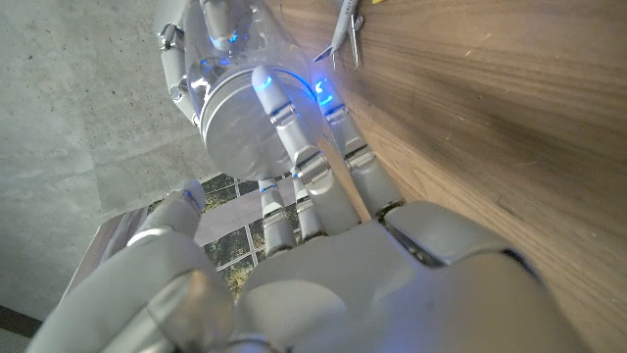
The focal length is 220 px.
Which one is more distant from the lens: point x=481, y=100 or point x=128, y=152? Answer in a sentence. The more distant is point x=128, y=152.
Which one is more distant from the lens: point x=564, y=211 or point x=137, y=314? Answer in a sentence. The more distant is point x=564, y=211.
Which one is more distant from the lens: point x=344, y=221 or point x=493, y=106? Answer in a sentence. The more distant is point x=493, y=106.
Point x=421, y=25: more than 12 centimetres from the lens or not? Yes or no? yes
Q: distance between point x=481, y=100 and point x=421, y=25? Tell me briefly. Best guess: 8.3 centimetres.
